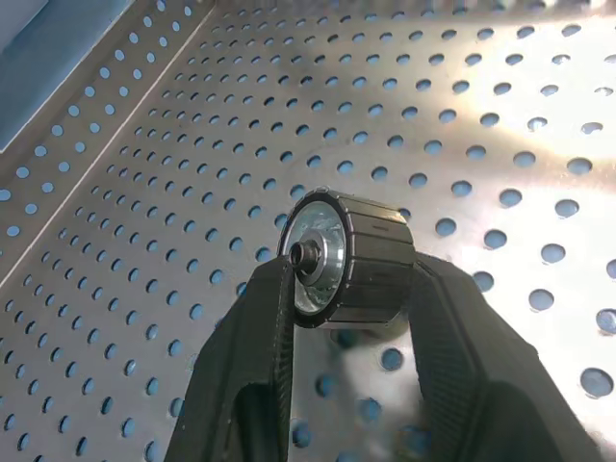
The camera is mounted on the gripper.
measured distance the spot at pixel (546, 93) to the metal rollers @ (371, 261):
10.0 cm
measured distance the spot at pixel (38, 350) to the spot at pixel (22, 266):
6.5 cm
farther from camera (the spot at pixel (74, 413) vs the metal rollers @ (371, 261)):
The spot at pixel (74, 413)
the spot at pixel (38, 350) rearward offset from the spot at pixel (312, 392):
6.1 cm
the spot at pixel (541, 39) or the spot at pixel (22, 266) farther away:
The spot at pixel (22, 266)
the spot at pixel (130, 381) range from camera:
14.7 cm
